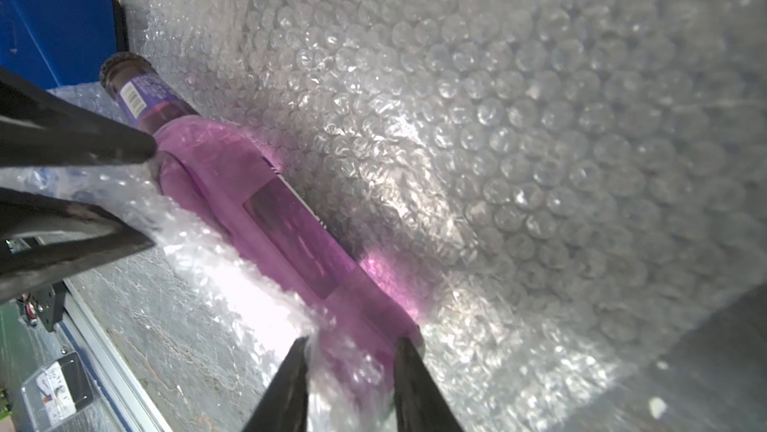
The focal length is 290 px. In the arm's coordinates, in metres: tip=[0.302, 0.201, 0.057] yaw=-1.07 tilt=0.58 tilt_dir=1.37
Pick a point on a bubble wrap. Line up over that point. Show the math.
Bubble wrap: pixel (495, 105)
Going straight down, the gripper lands at: (404, 289)
Offset right in the image: about 0.036 m
Offset up in the image: about 0.077 m
Image right, in the arm's axes = (cos(yaw), sin(yaw)) = (cos(-1.07), sin(-1.07)) = (0.480, -0.877)
Image up, in the arm's axes = (-sin(yaw), cos(yaw)) = (0.877, 0.480)
Move = offset right * image right + offset up * image up = 0.036 * (0.480, -0.877) + 0.077 * (0.877, 0.480) = (0.085, 0.005) m
Target = tip + move = (0.302, 0.201) + (0.085, 0.005) = (0.387, 0.206) m
Distance to move = sqrt(0.085^2 + 0.005^2) = 0.085 m
Lined up already (within 0.02 m)? 0.085 >= 0.02, so no
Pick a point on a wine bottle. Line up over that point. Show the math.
Wine bottle: pixel (270, 212)
Going straight down, the gripper lands at: (404, 289)
Offset right in the image: about -0.054 m
Offset up in the image: about 0.034 m
Image right, in the arm's axes = (cos(yaw), sin(yaw)) = (cos(-1.07), sin(-1.07)) = (0.480, -0.877)
Image up, in the arm's axes = (-sin(yaw), cos(yaw)) = (0.877, 0.480)
Move = offset right * image right + offset up * image up = -0.054 * (0.480, -0.877) + 0.034 * (0.877, 0.480) = (0.004, 0.064) m
Target = tip + move = (0.302, 0.201) + (0.004, 0.064) = (0.306, 0.265) m
Distance to move = sqrt(0.004^2 + 0.064^2) = 0.064 m
Lined up already (within 0.02 m)? 0.064 >= 0.02, so no
